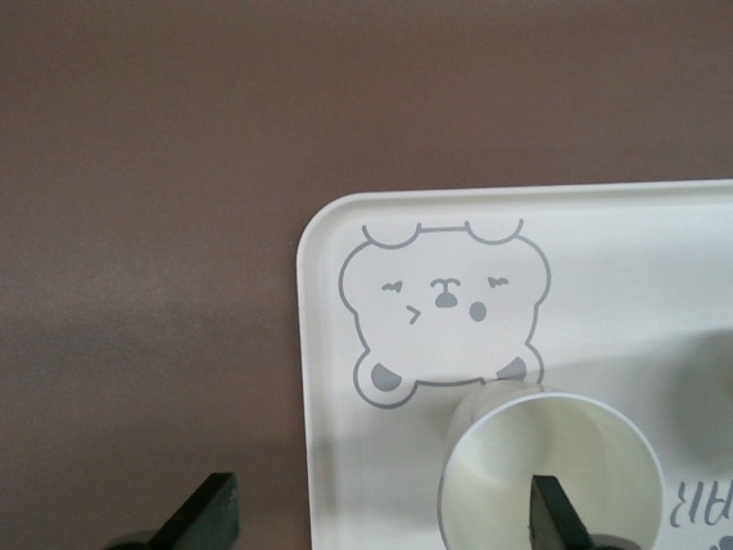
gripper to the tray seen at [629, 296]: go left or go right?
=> The answer is right.
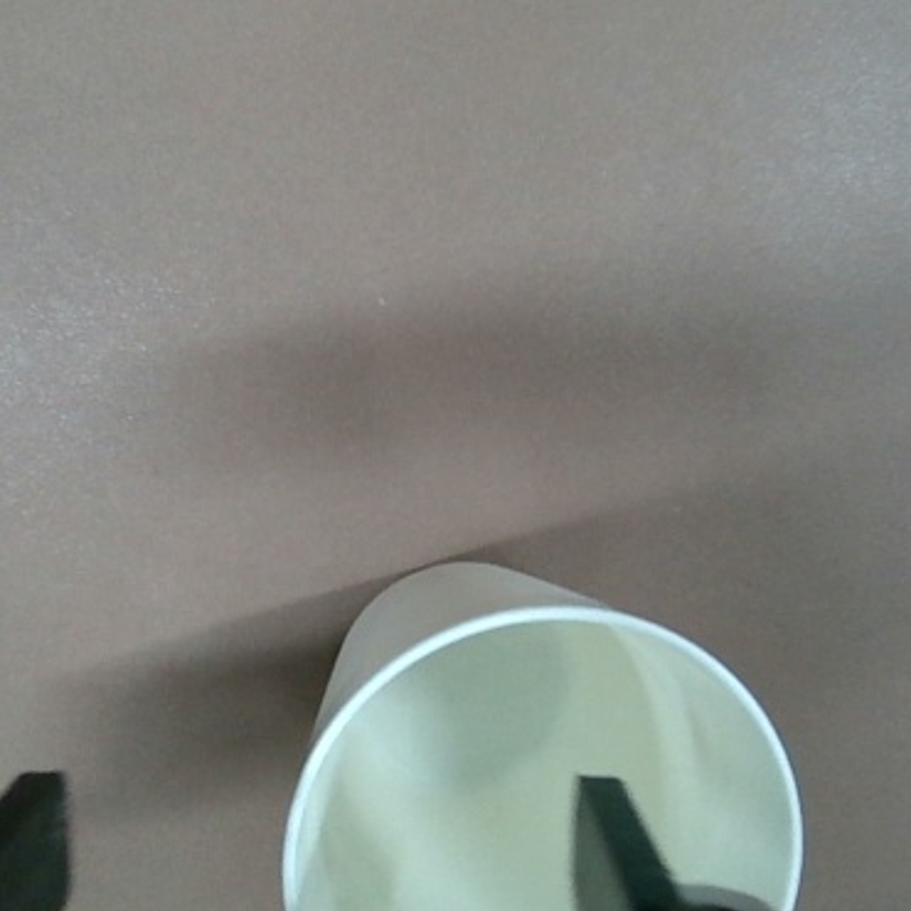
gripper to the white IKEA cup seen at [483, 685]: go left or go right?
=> The answer is right.
